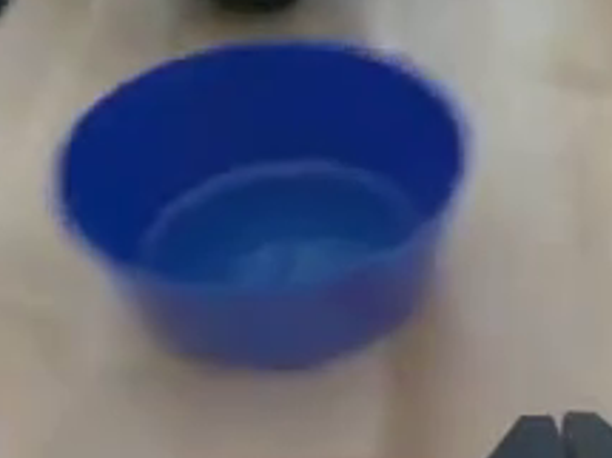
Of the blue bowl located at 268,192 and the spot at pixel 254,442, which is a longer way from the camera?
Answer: The blue bowl located at 268,192 is further away.
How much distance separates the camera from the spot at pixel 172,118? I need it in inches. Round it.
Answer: That's 12 in.
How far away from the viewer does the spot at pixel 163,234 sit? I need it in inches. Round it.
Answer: The camera is 12 in from the spot at pixel 163,234.
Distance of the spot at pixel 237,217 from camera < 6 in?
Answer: No.
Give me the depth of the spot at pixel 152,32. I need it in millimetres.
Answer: Roughly 417 mm.
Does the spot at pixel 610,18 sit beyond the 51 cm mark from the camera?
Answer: No.
